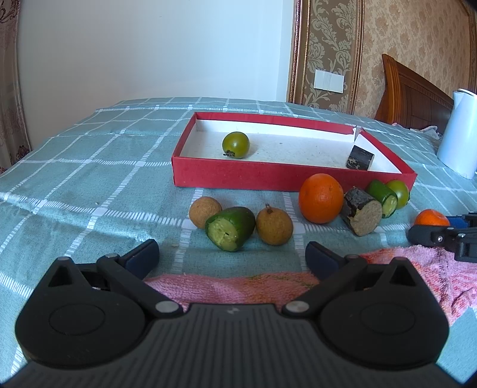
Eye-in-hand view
Prompt: Ignore everything else; how wide is the cut green fruit at pixel <230, 228>?
a) 6 cm b) 4 cm
Response: b

